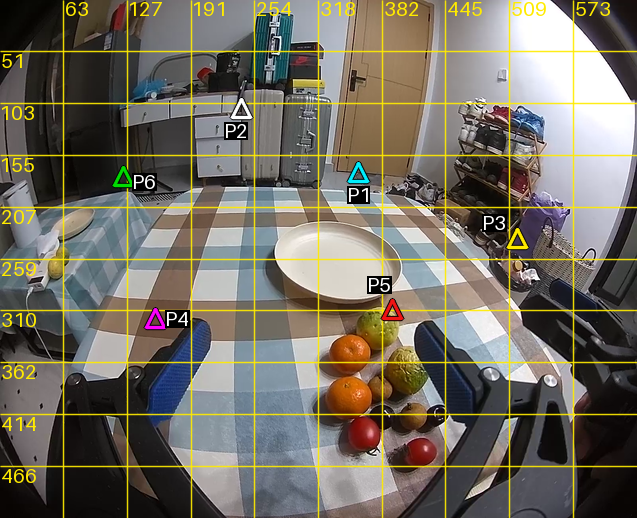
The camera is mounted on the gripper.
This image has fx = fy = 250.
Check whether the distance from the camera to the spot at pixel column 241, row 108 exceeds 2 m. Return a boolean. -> False
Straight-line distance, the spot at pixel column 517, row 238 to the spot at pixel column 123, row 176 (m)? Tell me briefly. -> Looks like 2.894 m.
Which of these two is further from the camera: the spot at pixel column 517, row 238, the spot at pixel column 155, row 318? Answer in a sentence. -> The spot at pixel column 517, row 238 is the farther one.
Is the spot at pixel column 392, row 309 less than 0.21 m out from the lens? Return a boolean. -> False
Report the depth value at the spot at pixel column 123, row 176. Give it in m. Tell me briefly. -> 1.519 m from the camera.
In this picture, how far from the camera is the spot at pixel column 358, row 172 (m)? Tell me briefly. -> Roughly 2.450 m.
